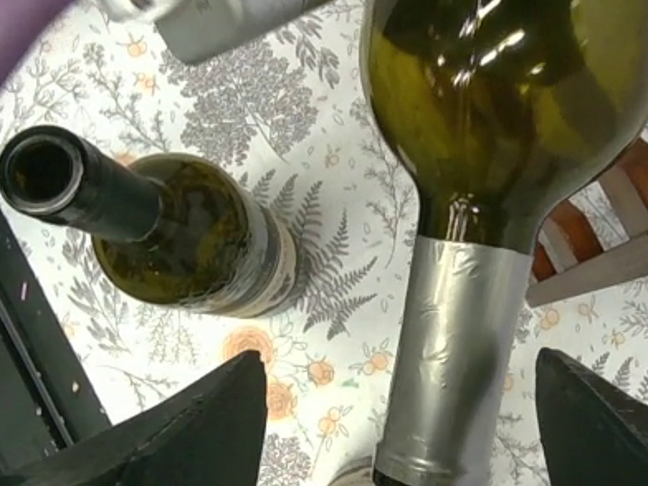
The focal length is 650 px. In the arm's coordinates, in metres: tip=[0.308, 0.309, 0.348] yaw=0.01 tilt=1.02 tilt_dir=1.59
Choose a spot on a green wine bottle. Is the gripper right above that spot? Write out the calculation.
Green wine bottle: at (518, 30)
Where the gripper would land: (397, 369)
Error right in the image ≈ 0.025 m
Error up in the image ≈ 0.063 m
Image right, in the arm's axes = (cos(yaw), sin(yaw)) = (cos(0.01), sin(0.01)) = (1.000, 0.010)
Image up, in the arm's axes = (-sin(yaw), cos(yaw)) = (-0.010, 1.000)
Move = error right × image right + error up × image up = 0.025 × (1.000, 0.010) + 0.063 × (-0.010, 1.000) = (0.024, 0.063) m
New position = tip + move = (0.308, 0.309) + (0.024, 0.063) = (0.332, 0.372) m
Distance to move = √(0.024² + 0.063²) = 0.067 m
Lined up (within 0.02 m)? 0.067 ≥ 0.02, so no
